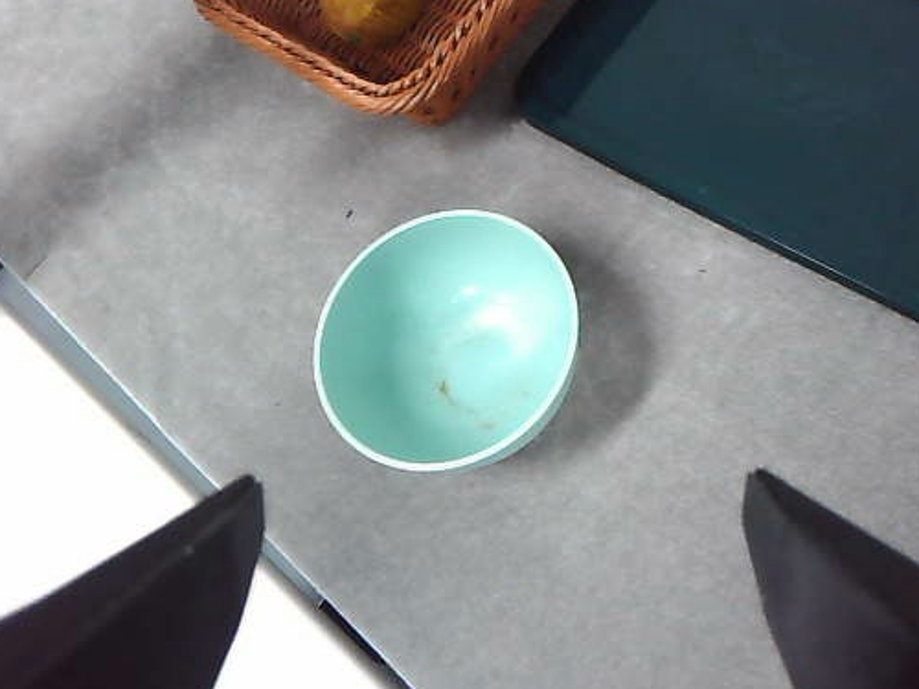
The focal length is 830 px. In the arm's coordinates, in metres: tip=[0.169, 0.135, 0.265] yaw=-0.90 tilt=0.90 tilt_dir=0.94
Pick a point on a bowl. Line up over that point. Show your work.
Bowl: pixel (445, 340)
Spot straight below the gripper: (694, 654)
Offset right in the image ≈ -0.105 m
Offset up in the image ≈ 0.142 m
Image right, in the arm's axes = (cos(yaw), sin(yaw)) = (cos(-0.90), sin(-0.90)) = (0.622, -0.783)
Image up, in the arm's axes = (-sin(yaw), cos(yaw)) = (0.783, 0.622)
Move = offset right · image right + offset up · image up = -0.105 · (0.622, -0.783) + 0.142 · (0.783, 0.622) = (0.046, 0.171) m
New position = tip + move = (0.169, 0.135) + (0.046, 0.171) = (0.215, 0.306) m
Length of the move = √(0.046² + 0.171²) = 0.177 m
Already lined up (within 0.02 m)? 0.177 ≥ 0.02, so no
